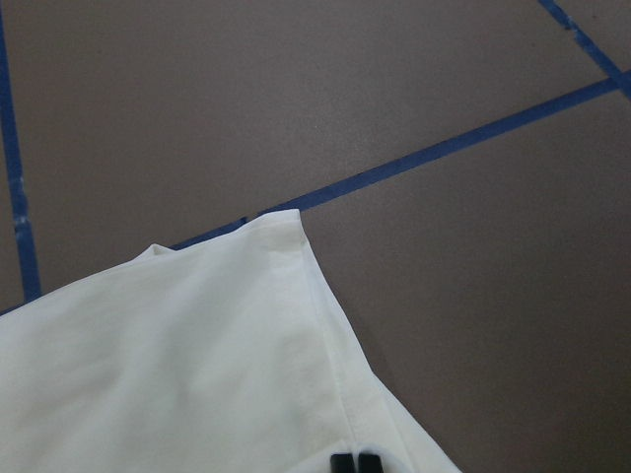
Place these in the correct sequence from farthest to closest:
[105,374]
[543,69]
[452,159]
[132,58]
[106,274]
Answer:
[132,58] → [543,69] → [452,159] → [106,274] → [105,374]

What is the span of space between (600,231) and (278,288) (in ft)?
0.602

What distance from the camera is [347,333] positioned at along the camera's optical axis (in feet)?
0.764

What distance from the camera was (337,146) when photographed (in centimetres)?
29.3

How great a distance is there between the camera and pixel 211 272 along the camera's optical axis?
250mm

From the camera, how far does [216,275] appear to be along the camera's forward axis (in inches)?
9.80

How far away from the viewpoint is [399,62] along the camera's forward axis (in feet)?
1.054

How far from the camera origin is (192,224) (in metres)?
0.273

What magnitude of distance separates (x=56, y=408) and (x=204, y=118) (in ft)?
0.632

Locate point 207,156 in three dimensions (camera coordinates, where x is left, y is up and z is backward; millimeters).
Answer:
(71, 51, -295)

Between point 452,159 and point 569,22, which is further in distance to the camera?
point 569,22

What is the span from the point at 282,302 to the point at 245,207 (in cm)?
6.8

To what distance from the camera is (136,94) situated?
1.061ft

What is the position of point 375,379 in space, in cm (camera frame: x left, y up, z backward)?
(-2.9, -7.1, -22.3)

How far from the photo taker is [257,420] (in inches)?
8.58

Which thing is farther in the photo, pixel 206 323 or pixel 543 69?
pixel 543 69

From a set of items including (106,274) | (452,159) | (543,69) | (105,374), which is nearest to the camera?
(105,374)

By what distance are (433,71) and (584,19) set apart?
0.398ft

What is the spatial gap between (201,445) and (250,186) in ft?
0.482

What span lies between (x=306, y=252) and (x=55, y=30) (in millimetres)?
284

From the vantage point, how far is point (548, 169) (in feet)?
0.904

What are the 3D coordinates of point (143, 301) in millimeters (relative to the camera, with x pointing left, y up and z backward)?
(94, -36, -247)

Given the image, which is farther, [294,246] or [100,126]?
[100,126]
